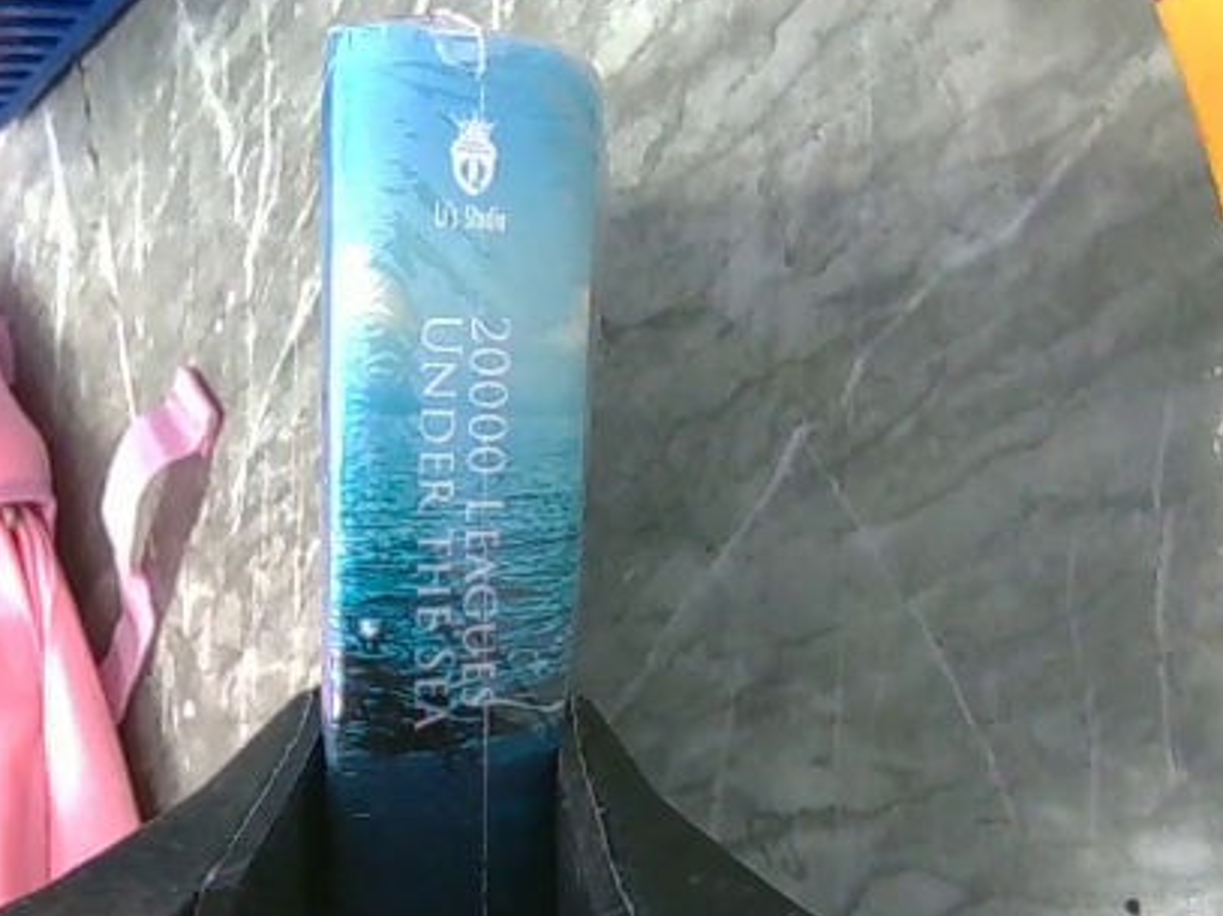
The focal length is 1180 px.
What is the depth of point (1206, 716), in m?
0.149
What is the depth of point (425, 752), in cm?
11.7
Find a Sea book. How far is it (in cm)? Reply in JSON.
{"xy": [443, 310], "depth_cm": 10.4}
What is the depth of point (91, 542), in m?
0.436
